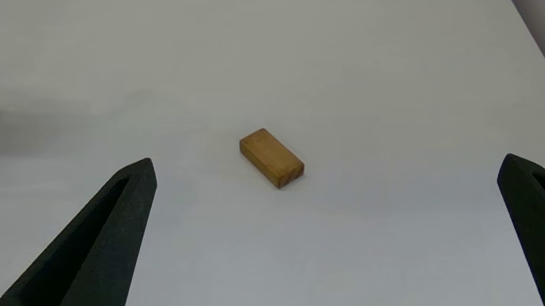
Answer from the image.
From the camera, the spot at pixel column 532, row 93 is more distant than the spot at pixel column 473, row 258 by 15.1 cm.
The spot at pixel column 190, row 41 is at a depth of 56.7 cm.
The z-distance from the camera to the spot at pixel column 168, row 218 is 37.0 cm.
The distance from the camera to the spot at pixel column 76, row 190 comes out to 39.3 cm.
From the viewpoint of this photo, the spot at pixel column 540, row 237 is 10.1 cm away.
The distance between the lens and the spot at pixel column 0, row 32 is 59.1 cm.
